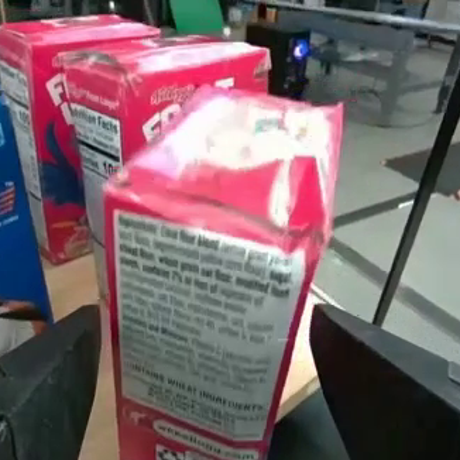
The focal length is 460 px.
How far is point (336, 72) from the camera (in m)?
3.626
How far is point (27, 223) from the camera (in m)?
0.148
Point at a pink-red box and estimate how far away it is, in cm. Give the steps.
Position in the image: (219, 284)
Opposite edges: (106, 291), (303, 309)
Apparent span = sqrt((303 - 106)**2 + (309 - 291)**2) = 198 px
Real span ~ 3.9 cm
Distance = focal length * real span / apparent span = 460 * 3.9 / 198 = 9.1 cm
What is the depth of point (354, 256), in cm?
172.9
